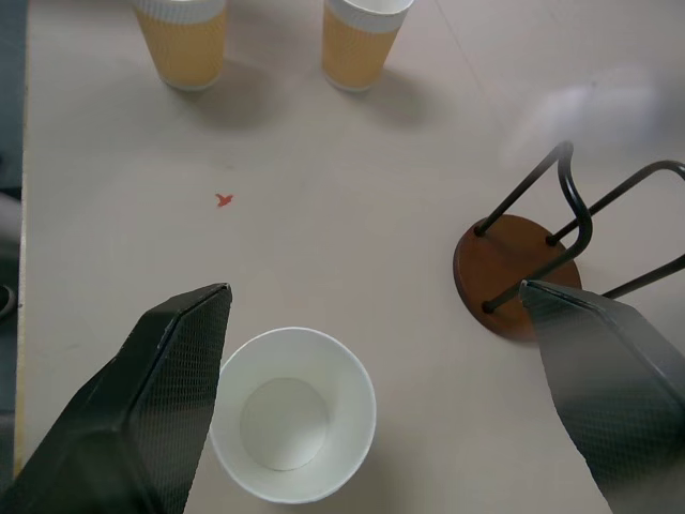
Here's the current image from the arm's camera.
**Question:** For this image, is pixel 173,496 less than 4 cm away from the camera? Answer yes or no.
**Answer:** no

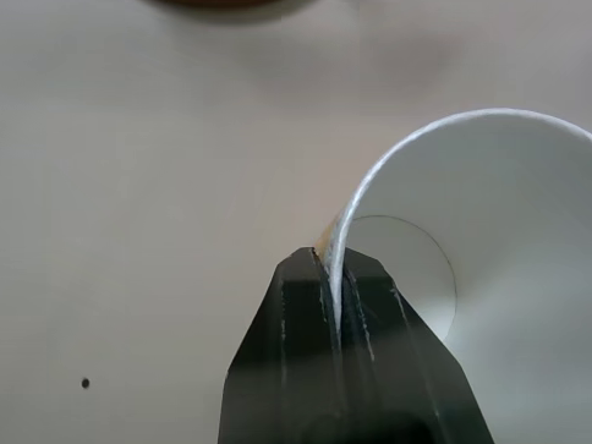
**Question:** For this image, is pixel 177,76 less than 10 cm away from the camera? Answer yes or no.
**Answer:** no

